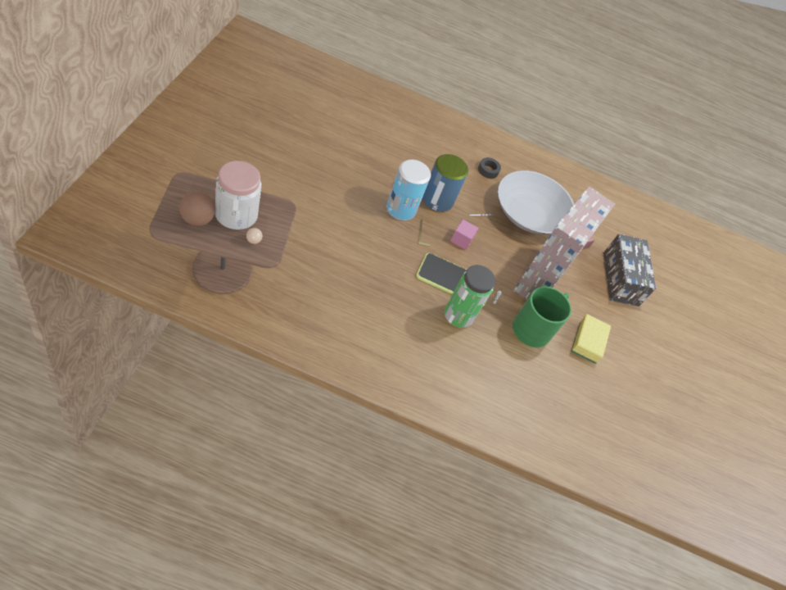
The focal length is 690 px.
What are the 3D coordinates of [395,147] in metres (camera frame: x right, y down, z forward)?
(0.007, -0.341, 1.605)

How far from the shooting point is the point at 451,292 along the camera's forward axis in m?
1.395

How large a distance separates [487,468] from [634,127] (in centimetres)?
210.1

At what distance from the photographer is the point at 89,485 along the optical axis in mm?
1936

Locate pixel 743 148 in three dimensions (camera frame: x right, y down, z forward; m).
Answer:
(1.839, -0.768, 3.631)

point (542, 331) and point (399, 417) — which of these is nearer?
point (399, 417)

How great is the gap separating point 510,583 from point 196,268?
1393mm

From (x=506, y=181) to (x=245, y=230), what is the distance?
0.664 metres

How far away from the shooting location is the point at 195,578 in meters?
1.866

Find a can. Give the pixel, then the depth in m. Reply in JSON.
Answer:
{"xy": [408, 189], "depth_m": 1.403}

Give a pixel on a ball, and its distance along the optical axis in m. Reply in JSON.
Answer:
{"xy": [197, 208], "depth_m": 1.113}

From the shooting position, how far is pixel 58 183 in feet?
4.221

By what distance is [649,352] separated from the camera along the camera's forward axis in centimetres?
143.8

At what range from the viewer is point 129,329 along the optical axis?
196.1 cm

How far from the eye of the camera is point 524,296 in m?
1.436

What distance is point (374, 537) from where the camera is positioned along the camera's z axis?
80.39 inches

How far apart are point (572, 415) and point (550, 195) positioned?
21.57 inches

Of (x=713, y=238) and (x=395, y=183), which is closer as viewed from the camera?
(x=395, y=183)
